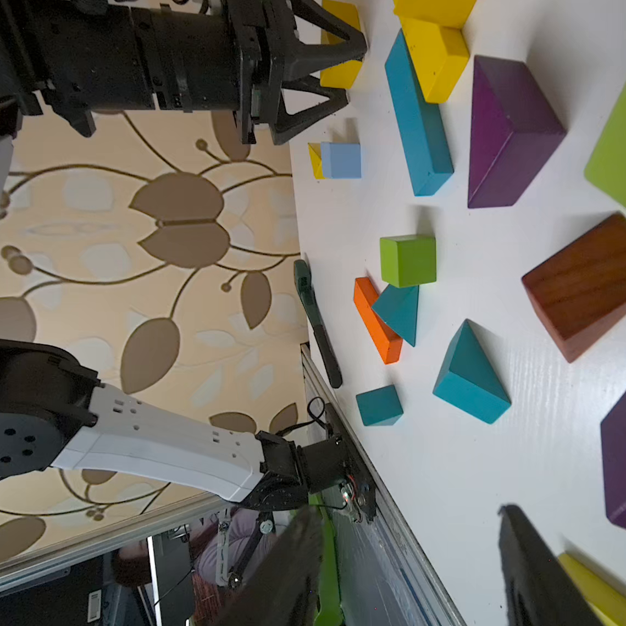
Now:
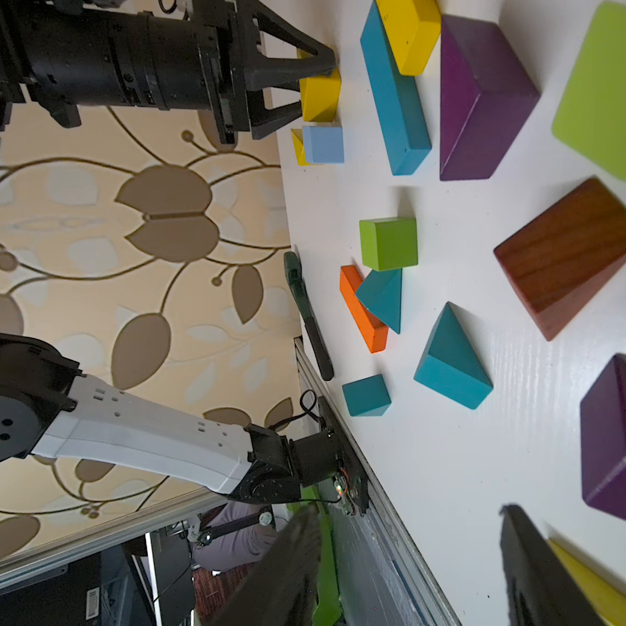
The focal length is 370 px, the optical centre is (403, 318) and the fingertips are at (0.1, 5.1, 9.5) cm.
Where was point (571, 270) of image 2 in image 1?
[598, 300]
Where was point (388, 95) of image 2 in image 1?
[412, 120]
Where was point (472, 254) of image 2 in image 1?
[492, 275]
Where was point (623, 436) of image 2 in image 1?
out of view
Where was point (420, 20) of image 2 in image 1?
[448, 53]
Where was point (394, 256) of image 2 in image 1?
[414, 274]
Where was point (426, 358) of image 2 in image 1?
[446, 373]
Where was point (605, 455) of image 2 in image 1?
out of view
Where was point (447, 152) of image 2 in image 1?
[476, 182]
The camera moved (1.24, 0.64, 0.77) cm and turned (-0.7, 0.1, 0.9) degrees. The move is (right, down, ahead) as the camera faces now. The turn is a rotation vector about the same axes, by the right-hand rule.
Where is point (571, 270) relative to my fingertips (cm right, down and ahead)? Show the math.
In image 1: (598, 300)
Lens distortion: small
Without the rotation = (598, 300) rotated by (0.7, -0.1, -0.9) degrees = (597, 292)
Parallax in x = 597 - 571 = 26 px
Pixels from centre = 597 - 403 = 194 px
Depth = (focal length * move right - pixels from centre * move ahead) / parallax = (370 * 1.24 - 194 * 0.77) / 26 = (458.8 - 149.38) / 26 = 309.42 / 26 = 11.9 cm
Right of the camera = (x - centre x) * depth / focal length = (571 - 403) * 11.9 / 370 = 5.4 cm
Down from the camera = (y - centre y) * depth / focal length = (270 - 318) * 11.9 / 370 = -1.5 cm
From the fingertips = (right, down, depth) - fingertips = (5.4, -1.5, 11.9) - (0.1, 5.1, 9.5) = (5.3, -6.6, 2.4) cm
Is that point where the fingertips would close? no
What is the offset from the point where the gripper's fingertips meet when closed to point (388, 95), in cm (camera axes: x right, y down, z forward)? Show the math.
In image 1: (412, 120)
Lens distortion: small
Without the rotation = (412, 120) rotated by (0.7, -0.1, -0.9) degrees = (408, 114)
Parallax in x = 408 - 388 = 20 px
Pixels from centre = 408 - 403 = 5 px
Depth = (focal length * move right - pixels from centre * move ahead) / parallax = (370 * 1.24 - 5 * 0.77) / 20 = (458.8 - 3.85) / 20 = 454.95 / 20 = 22.7 cm
Right of the camera ~ -0.9 cm
Down from the camera ~ -12.7 cm
From the fingertips = (right, down, depth) - fingertips = (-0.9, -12.7, 22.7) - (0.1, 5.1, 9.5) = (-1.0, -17.8, 13.2) cm
Is that point where the fingertips would close? no
